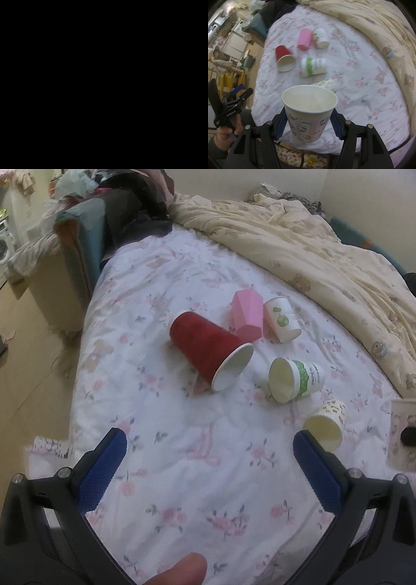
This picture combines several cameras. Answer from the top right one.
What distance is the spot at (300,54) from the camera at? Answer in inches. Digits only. 14
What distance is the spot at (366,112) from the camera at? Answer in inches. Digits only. 8
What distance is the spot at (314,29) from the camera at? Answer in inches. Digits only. 11
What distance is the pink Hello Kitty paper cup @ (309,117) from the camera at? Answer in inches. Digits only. 3
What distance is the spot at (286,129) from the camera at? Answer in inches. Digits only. 11
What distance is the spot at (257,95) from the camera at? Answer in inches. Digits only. 15
